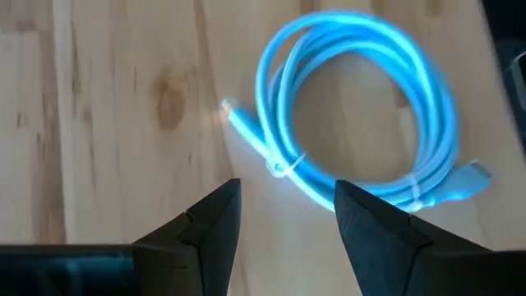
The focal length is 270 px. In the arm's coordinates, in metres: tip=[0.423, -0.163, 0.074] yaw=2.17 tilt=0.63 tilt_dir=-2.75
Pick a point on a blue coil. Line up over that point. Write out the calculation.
Blue coil: at (343, 31)
Going straight down, the gripper lands at: (267, 205)
Gap right in the image ≈ 0.048 m
Gap up in the image ≈ 0.110 m
Image right, in the arm's axes = (cos(yaw), sin(yaw)) = (cos(2.17), sin(2.17)) = (-0.564, 0.826)
Image up, in the arm's axes = (-sin(yaw), cos(yaw)) = (-0.826, -0.564)
Move = gap right × image right + gap up × image up = 0.048 × (-0.564, 0.826) + 0.110 × (-0.826, -0.564) = (-0.118, -0.022) m
Goal = tip + move = (0.423, -0.163) + (-0.118, -0.022) = (0.305, -0.185) m
Length of the move = √((-0.118)² + (-0.022)²) = 0.120 m
Lined up before moving (within 0.02 m)? 0.120 ≥ 0.02, so no
